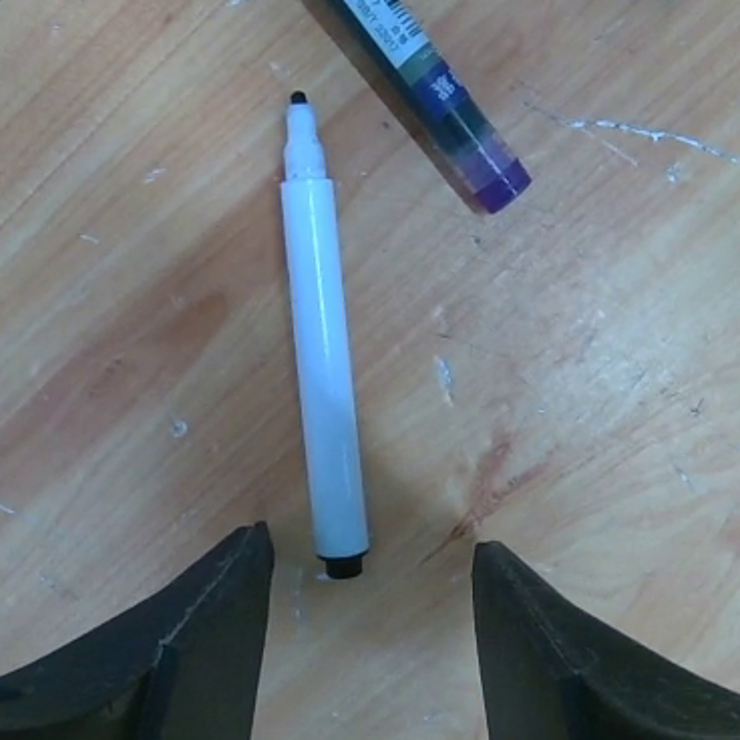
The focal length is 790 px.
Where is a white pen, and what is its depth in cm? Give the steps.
Position in the image: (328, 411)
Endpoints: (297, 93), (345, 577)
Size in the image = √((345 - 297)² + (577 - 93)²) = 486 px
Real size ≈ 8.6 cm
Depth = focal length · real size / size in the image = 790 · 8.6 / 486 = 14.0 cm
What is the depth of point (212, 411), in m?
0.145
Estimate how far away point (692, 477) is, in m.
0.155
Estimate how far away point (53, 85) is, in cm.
13.1
